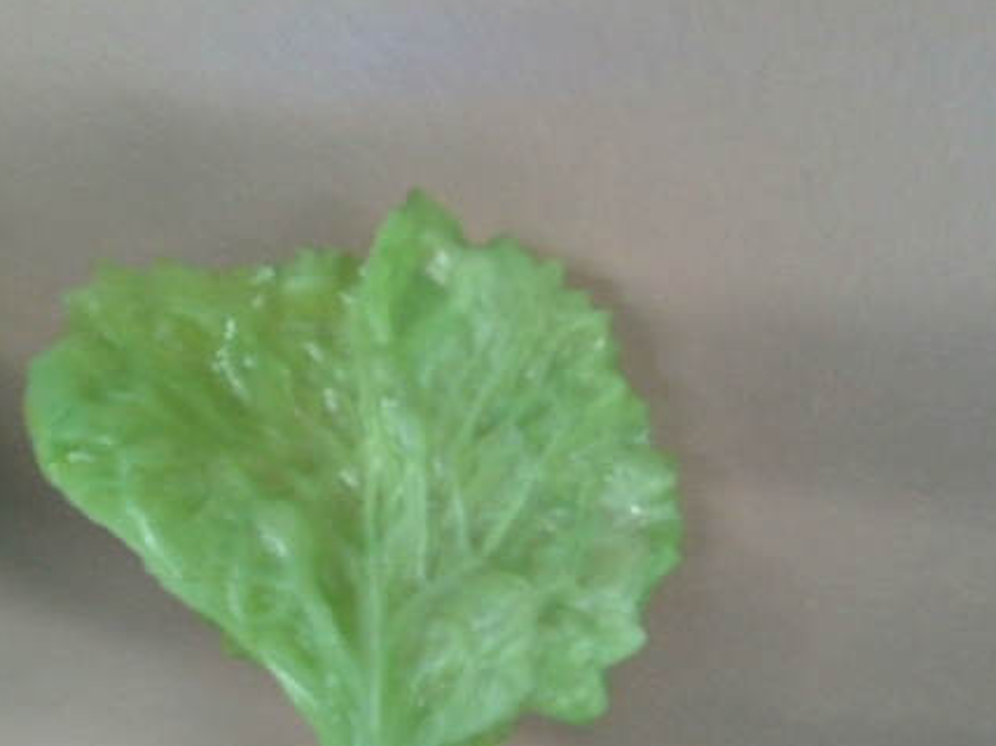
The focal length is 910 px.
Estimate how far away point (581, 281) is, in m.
0.16
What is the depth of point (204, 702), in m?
0.21
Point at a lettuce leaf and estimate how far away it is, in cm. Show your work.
Pixel: (384, 461)
Edges: (242, 654), (647, 426)
Size in the image = sqrt((647 - 242)^2 + (654 - 426)^2) = 465 px
Actual size: about 7.3 cm
Distance from the camera = focal length * actual size / size in the image = 910 * 7.3 / 465 = 14.3 cm
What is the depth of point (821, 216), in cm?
14.6
